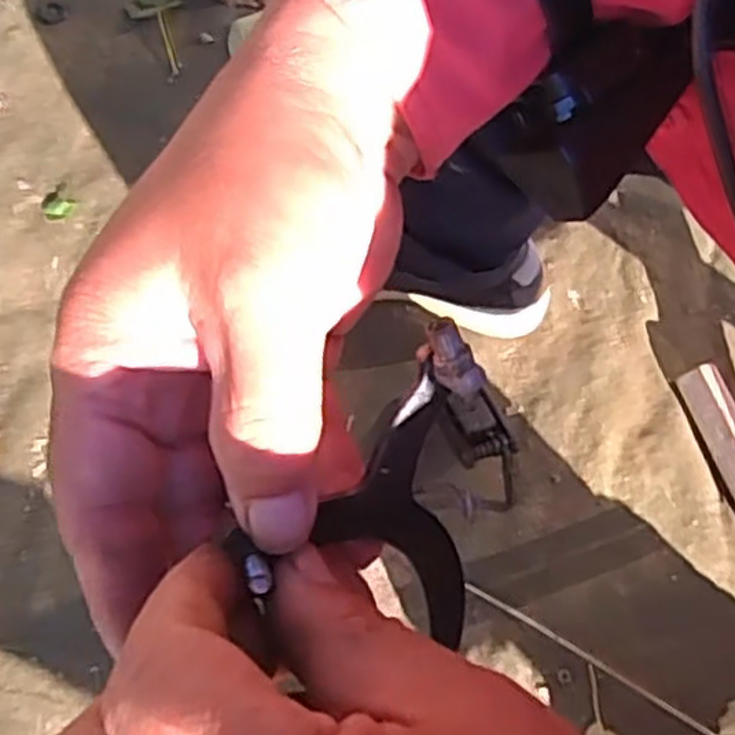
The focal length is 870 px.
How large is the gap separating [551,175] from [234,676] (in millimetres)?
177

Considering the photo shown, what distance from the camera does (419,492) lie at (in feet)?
2.359

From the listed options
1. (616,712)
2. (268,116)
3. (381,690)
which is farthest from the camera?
(616,712)

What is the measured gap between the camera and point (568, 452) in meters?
0.725

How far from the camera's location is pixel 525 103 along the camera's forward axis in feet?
0.836

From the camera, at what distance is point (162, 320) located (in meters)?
0.209

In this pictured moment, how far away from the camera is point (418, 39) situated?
222 mm

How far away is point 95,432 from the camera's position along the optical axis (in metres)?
0.214

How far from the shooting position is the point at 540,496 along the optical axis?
2.352ft

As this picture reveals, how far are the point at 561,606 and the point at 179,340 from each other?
0.546m

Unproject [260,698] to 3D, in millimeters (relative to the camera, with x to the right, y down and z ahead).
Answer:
(-17, 54, 160)

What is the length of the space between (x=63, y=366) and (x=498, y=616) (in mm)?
540

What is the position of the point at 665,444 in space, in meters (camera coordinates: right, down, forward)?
(0.246, 0.059, 0.713)

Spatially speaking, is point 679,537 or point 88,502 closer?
point 88,502

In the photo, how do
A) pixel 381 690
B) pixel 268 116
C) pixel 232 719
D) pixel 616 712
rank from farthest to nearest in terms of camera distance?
pixel 616 712, pixel 268 116, pixel 381 690, pixel 232 719

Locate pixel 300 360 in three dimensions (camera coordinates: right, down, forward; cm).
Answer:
(-1.5, -0.3, 20.3)

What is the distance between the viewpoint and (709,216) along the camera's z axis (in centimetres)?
36.0

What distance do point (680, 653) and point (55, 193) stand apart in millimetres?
656

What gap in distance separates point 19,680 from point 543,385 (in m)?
0.448

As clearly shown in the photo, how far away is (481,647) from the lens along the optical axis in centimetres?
68.5

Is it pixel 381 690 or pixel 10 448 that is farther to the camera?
pixel 10 448

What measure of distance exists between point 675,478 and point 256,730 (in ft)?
2.020
